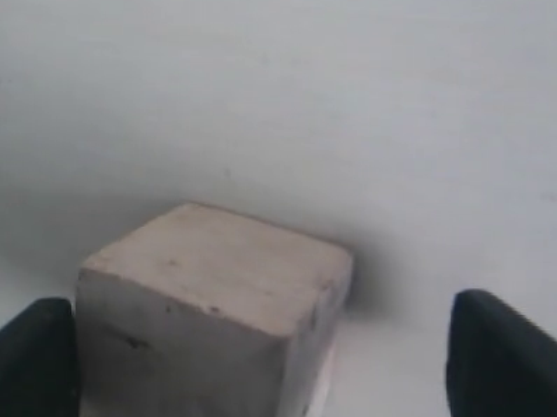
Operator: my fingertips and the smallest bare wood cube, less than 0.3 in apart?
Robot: no
